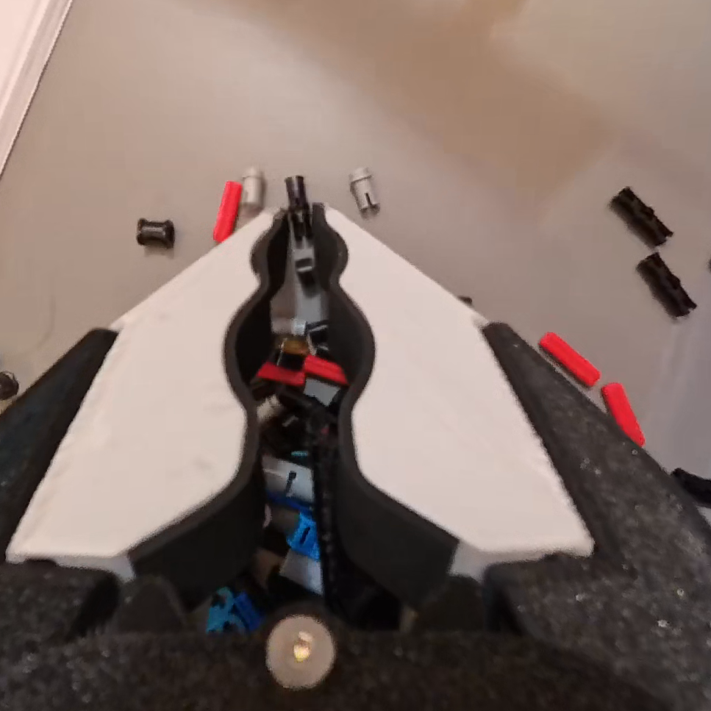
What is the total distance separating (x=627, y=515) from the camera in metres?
0.073

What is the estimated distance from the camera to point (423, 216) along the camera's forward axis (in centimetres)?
15.2

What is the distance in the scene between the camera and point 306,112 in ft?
0.488

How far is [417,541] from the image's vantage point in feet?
0.233

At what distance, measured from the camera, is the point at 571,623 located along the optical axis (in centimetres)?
6.3

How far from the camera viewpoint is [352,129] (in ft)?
0.490

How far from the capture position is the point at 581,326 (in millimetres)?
155
